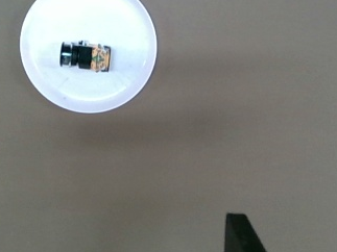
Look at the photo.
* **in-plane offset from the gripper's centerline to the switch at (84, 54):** Left 5.5 cm, up 4.5 cm.
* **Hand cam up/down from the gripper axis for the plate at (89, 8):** Up.
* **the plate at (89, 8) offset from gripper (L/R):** Left 5.1 cm.
